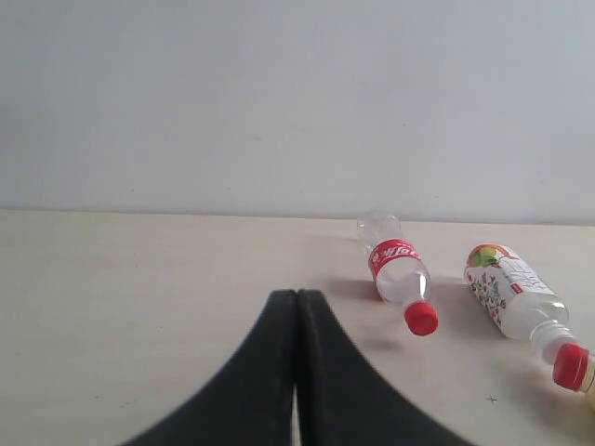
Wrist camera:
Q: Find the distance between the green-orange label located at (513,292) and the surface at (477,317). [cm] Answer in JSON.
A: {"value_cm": 5.8}
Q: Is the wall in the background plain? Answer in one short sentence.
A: Yes, the wall is plain.
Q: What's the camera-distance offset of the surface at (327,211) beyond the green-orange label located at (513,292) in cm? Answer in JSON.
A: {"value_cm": 26.2}
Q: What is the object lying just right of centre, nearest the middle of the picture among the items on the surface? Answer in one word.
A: Bottle
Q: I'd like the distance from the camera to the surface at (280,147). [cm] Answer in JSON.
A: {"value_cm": 67.7}
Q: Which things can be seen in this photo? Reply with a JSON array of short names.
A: ["clear bottle with red label", "bottle with multicoloured label", "partly visible yellow object with red end", "wooden tabletop", "plain pale wall", "dark gripper"]
